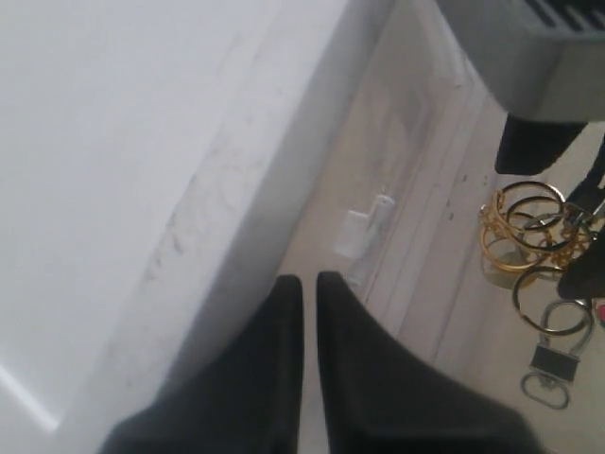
Point (235, 348) lies at roughly 8 cm from the camera.
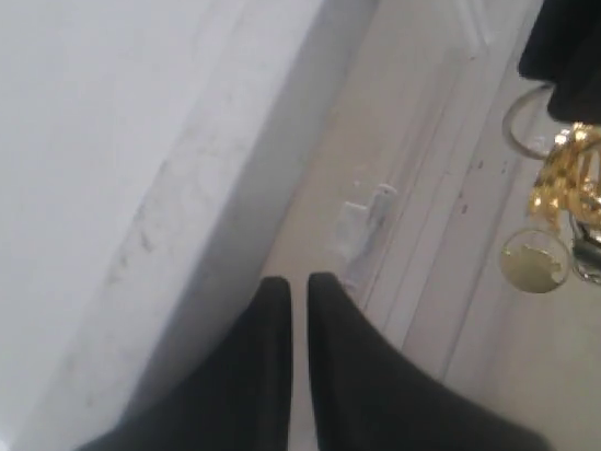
Point (237, 395) lies at roughly 7 cm from the camera.
